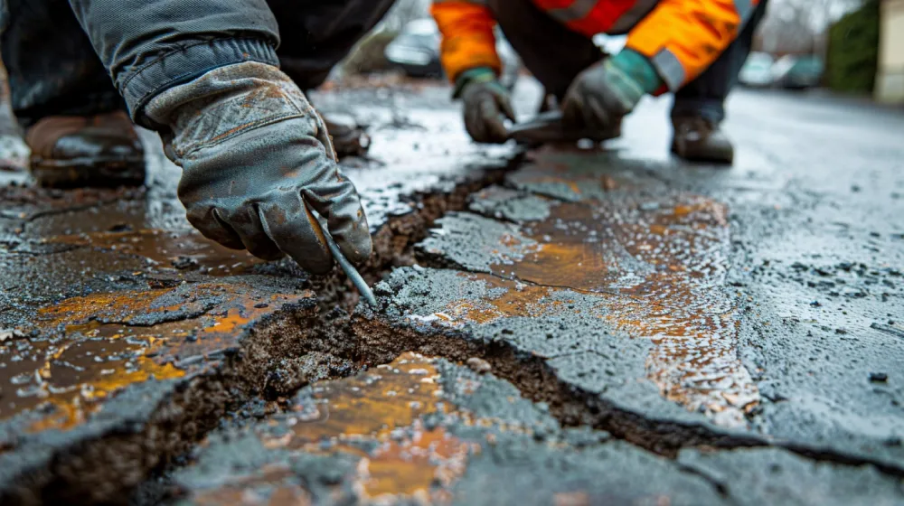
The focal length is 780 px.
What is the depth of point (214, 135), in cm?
60.2
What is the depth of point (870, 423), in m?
0.482
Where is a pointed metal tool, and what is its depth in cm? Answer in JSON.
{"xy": [343, 260], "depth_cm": 62.3}
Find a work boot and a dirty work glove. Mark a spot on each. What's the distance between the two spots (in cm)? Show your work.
Work boot: pixel (86, 151), depth ≈ 92.9 cm
Dirty work glove: pixel (259, 165), depth ≈ 60.1 cm
Difference across the image ≈ 29.4 cm
Depth difference = 92.9 - 60.1 = 32.8 cm
Straight-line distance = sqrt(difference across the image^2 + depth difference^2) = sqrt(29.4^2 + 32.8^2) = 44.0 cm
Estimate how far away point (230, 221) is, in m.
0.611
